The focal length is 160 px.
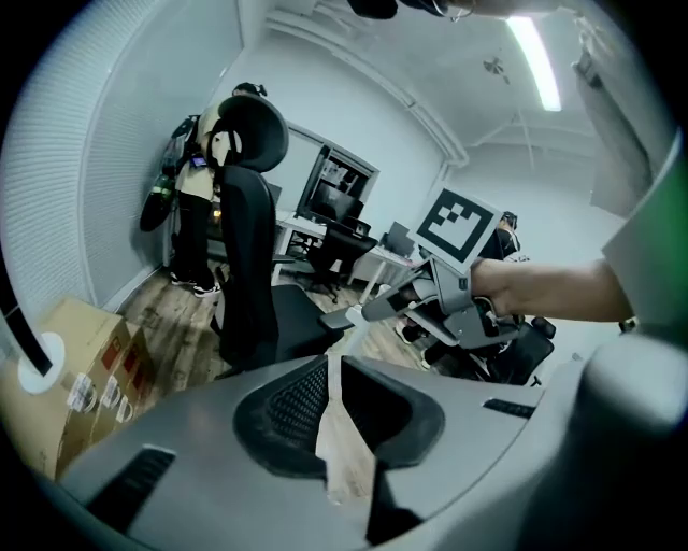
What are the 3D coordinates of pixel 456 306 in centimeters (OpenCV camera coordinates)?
(10.8, 2.7, 13.1)

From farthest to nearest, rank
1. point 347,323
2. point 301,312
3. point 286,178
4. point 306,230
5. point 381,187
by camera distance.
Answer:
point 381,187
point 286,178
point 306,230
point 301,312
point 347,323

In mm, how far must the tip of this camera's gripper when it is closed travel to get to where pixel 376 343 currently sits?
1656

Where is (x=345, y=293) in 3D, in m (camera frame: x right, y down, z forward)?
(0.069, 0.234, 2.338)

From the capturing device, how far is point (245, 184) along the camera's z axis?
0.23 metres

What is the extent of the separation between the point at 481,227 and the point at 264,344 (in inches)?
22.50

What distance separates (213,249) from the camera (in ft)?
5.75

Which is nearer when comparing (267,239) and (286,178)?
(267,239)

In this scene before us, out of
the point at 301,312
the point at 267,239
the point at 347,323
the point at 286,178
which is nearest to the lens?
the point at 267,239

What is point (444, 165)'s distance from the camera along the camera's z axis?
2305 mm

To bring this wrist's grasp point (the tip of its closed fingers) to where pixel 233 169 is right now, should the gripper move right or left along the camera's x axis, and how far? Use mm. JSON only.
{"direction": "left", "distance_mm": 209}

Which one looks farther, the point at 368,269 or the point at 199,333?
the point at 368,269

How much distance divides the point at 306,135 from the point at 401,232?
1.95 meters

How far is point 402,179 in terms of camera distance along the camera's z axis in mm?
2232

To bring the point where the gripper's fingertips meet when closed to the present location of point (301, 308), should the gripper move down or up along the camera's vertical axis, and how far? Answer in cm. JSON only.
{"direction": "down", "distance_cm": 12.2}

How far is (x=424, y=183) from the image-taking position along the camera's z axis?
2.39 metres

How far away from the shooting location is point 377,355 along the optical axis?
56.54 inches

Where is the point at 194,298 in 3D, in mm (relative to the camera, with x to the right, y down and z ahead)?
(-1208, 177, 1061)

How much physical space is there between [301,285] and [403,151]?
2482mm

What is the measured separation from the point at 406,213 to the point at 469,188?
1.22m

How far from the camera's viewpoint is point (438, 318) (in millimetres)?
172

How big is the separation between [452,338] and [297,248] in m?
3.20

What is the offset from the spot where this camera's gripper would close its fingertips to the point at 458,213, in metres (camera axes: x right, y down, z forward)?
(0.094, -0.109, 0.008)

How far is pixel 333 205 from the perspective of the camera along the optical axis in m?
1.85

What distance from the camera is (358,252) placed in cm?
159.0

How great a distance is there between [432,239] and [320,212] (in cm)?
189.5

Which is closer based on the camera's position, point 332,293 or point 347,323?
point 347,323
